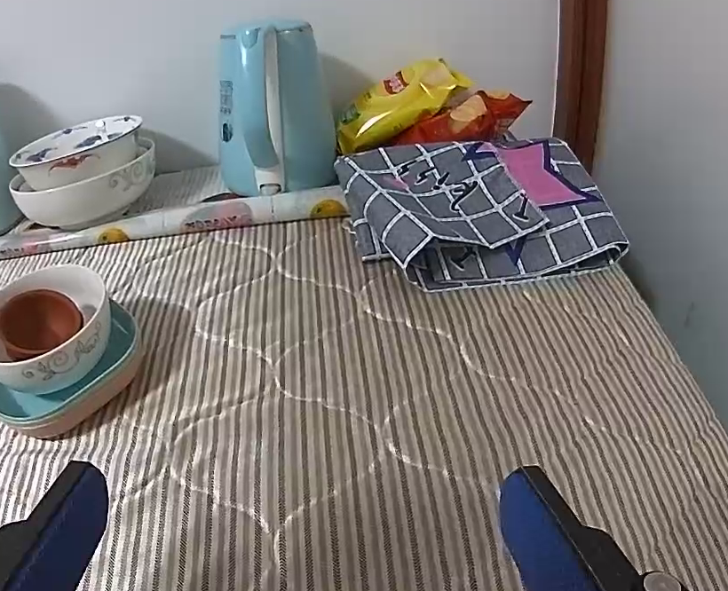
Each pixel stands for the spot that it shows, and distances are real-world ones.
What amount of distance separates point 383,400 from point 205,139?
50.5 centimetres

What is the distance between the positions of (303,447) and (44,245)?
1.402ft

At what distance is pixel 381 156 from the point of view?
575mm

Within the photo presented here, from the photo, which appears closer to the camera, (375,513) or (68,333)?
(375,513)

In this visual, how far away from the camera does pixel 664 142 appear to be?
0.582 m

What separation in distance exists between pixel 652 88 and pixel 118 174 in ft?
2.134

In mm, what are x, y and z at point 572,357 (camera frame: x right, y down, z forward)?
(175, 50, 432)

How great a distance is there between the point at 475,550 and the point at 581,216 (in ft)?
1.169

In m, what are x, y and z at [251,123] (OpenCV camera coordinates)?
(-0.110, -0.174, 0.523)

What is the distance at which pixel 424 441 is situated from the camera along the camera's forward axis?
0.369 meters

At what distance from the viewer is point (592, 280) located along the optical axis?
513 millimetres

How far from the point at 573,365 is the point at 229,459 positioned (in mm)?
279

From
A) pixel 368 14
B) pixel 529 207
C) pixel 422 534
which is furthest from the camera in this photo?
pixel 368 14

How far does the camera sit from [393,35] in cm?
68.5

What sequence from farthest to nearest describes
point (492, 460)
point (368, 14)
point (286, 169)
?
point (368, 14)
point (286, 169)
point (492, 460)

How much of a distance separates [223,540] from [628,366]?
0.344m

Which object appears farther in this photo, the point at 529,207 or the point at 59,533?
the point at 529,207

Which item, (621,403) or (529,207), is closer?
(621,403)

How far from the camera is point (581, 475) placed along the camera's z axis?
13.42 inches

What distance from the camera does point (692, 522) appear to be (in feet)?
0.999

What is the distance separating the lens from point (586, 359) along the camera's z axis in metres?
0.429

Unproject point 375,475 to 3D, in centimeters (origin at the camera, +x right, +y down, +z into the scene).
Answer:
(0.9, 11.8, 34.8)

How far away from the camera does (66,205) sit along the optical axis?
54.9 cm
